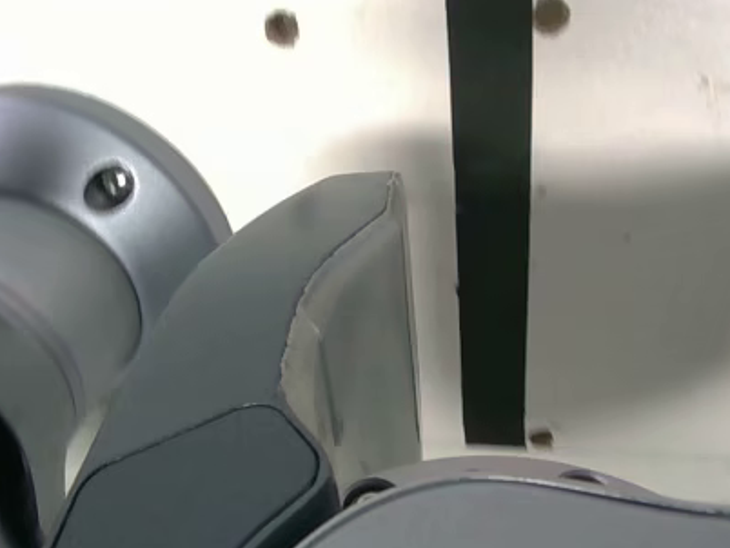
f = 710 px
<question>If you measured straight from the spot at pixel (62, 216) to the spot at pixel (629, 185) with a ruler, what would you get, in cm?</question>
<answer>It's about 14.7 centimeters.</answer>
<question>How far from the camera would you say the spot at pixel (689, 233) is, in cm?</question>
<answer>About 18.3 centimeters.</answer>
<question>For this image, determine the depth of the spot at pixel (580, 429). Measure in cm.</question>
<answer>Approximately 22.6 centimeters.</answer>
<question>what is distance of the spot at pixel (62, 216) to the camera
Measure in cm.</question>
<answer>18.5 centimeters from the camera.</answer>
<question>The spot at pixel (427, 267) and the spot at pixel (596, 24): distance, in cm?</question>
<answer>About 7.9 centimeters, straight-line.</answer>
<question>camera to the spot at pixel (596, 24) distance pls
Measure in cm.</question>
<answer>It's 15.9 centimeters away.</answer>
